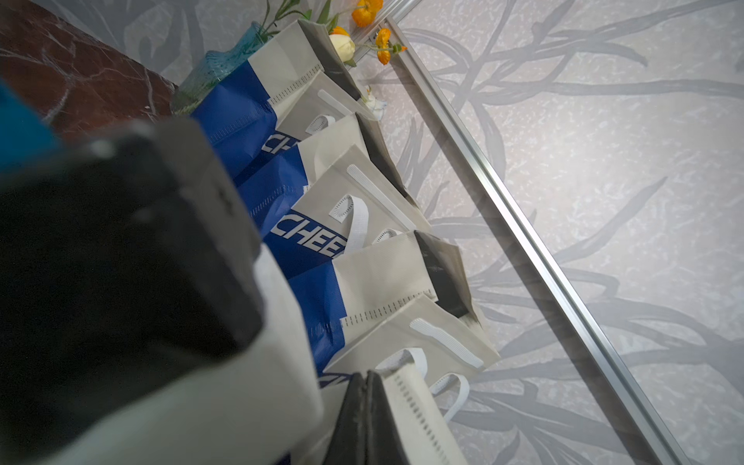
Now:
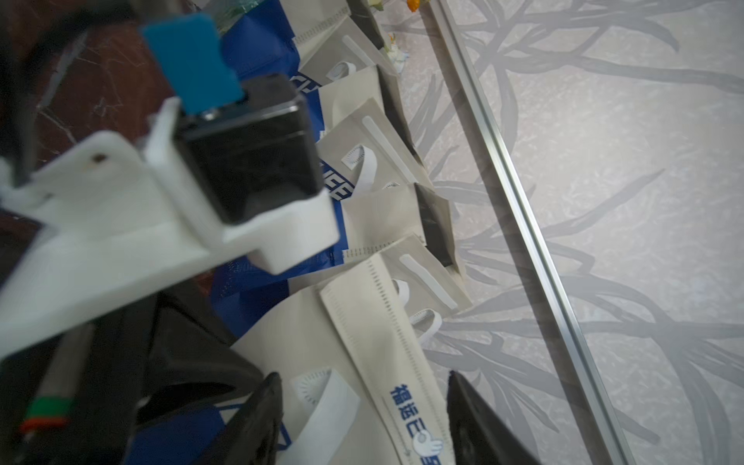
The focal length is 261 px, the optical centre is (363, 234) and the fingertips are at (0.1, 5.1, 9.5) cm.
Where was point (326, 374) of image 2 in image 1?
out of view
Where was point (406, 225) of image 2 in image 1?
[411, 279]
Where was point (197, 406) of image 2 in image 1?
out of view
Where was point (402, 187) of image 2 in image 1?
[401, 237]
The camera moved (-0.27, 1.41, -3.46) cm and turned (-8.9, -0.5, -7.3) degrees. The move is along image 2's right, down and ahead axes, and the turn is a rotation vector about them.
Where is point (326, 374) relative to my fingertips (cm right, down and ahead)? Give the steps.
Same point in image 1: out of view, so can't triangulate
Depth ~ 14.1 cm
Right of the camera ~ -2.0 cm
Down from the camera ~ 7.0 cm
From the fingertips = (right, down, depth) - fingertips = (-2.0, 7.0, 14.1) - (0.1, 5.1, 9.5) = (-2.1, 1.9, 4.6) cm
Between the fingers? no
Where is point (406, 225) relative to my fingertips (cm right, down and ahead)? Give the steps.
Same point in image 1: (411, 279)
Lens distortion: small, but non-square pixels can throw off triangulation
Depth ~ 25.4 cm
Right of the camera = (x - centre x) * depth / focal length = (406 - 363) * 25.4 / 261 = 4.2 cm
Down from the camera = (y - centre y) * depth / focal length = (225 - 234) * 25.4 / 261 = -0.9 cm
From the fingertips = (right, down, depth) - fingertips = (4.2, -0.9, 25.4) - (0.1, 5.1, 9.5) = (4.1, -6.0, 15.9) cm
Between the fingers? no
